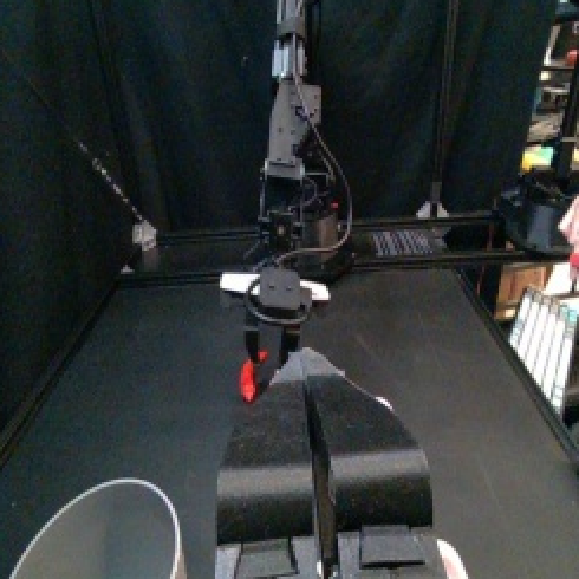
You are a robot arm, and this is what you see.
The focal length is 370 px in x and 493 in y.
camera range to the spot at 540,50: 34.5 in
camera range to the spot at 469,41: 34.0 in
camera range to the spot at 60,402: 22.6 in
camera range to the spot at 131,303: 30.7 in
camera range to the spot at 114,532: 13.1 in
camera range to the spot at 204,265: 34.0 in
